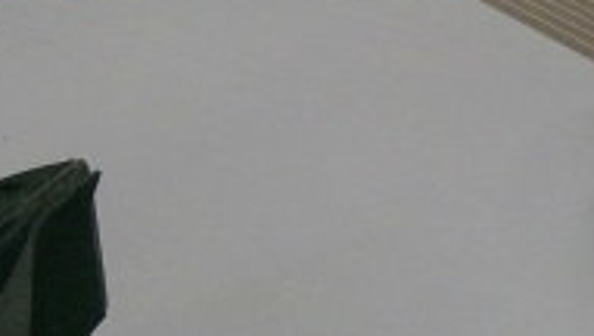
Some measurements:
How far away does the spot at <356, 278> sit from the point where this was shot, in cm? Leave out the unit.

23.8

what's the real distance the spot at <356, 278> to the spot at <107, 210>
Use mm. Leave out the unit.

101

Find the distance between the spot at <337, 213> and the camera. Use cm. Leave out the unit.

26.5

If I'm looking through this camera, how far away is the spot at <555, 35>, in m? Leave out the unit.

0.383

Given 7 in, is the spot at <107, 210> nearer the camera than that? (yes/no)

No

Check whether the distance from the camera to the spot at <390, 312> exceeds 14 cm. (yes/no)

Yes

